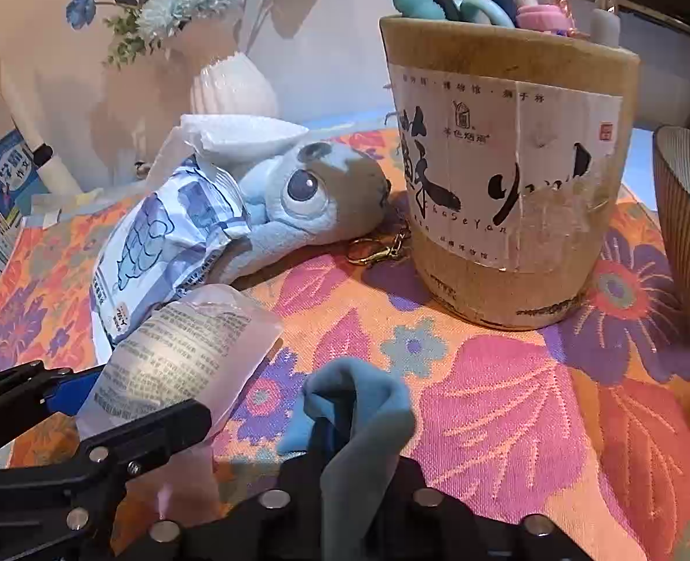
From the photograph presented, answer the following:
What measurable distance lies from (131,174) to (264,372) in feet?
1.69

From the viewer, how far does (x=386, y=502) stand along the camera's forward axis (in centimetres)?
7.5

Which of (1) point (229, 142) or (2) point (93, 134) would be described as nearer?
(1) point (229, 142)

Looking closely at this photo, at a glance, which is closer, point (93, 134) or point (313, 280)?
point (313, 280)

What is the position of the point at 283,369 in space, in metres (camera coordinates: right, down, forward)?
(-0.028, 0.040, 0.156)

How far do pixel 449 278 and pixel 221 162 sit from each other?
14.7 cm

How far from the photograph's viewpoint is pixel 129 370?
4.79 inches

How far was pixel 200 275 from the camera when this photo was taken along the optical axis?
18.1 cm

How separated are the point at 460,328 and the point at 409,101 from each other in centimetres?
9.6

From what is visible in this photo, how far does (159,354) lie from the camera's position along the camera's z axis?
129mm

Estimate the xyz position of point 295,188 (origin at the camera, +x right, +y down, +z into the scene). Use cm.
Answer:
(-2.6, -4.9, 18.5)

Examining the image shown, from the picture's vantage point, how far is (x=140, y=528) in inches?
4.26

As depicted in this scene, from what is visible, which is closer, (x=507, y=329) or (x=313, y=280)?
(x=507, y=329)

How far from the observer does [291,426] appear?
0.13 meters

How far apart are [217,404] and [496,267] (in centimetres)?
12.2

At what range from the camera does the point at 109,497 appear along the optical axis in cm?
7.1

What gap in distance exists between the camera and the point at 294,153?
0.642ft

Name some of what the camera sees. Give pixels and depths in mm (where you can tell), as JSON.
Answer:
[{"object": "blue-grey cloth", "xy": [363, 396]}, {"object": "bamboo holder", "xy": [508, 176], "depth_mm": 100}]
